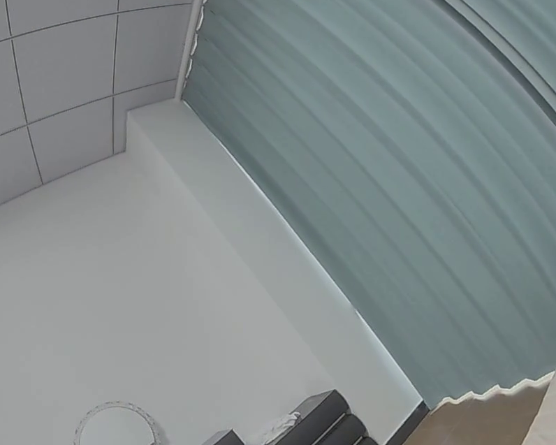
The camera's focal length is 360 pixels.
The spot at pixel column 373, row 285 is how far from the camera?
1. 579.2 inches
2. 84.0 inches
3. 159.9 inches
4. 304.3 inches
2.

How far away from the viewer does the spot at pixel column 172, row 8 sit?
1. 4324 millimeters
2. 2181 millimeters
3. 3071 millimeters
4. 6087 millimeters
2.

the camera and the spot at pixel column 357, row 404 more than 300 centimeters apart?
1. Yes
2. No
2.

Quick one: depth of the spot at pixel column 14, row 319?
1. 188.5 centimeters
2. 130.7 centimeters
1.

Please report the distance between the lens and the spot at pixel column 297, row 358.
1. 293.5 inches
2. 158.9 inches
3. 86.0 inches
3.

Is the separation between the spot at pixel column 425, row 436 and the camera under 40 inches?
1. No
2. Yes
1.

